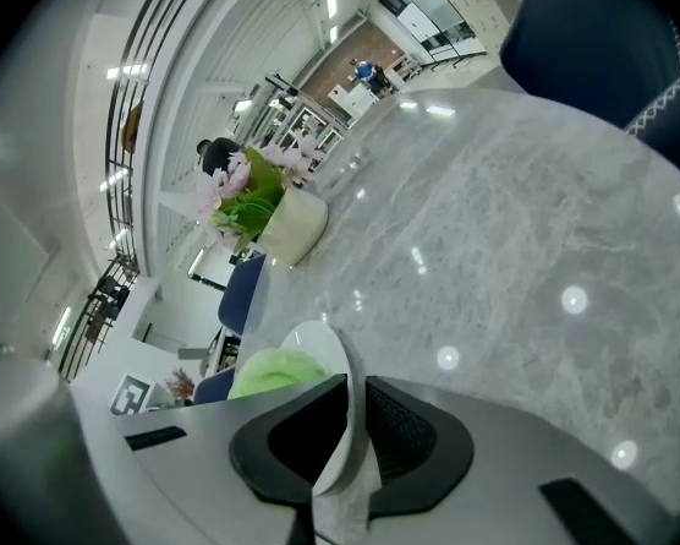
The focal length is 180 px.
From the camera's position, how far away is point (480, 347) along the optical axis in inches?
3.38

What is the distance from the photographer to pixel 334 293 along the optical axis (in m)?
0.238

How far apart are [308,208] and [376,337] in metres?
0.278

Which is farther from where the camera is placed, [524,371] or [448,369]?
[448,369]

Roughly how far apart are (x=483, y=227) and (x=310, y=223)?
0.948ft

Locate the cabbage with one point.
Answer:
(274,371)

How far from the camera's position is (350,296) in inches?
8.22

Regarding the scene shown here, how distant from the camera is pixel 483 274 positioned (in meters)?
0.102

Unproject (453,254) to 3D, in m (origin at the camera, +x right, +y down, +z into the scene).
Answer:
(0.086, -0.016, 0.128)

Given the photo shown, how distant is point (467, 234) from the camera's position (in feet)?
0.404

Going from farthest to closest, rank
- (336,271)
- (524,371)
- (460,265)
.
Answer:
(336,271) → (460,265) → (524,371)

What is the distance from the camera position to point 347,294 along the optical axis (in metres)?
0.214

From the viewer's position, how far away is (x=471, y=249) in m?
0.117

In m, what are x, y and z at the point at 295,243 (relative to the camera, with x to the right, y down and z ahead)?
(-0.086, -0.057, 0.357)

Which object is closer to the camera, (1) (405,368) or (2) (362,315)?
(1) (405,368)

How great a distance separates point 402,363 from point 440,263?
82 millimetres

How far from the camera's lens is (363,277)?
205 mm
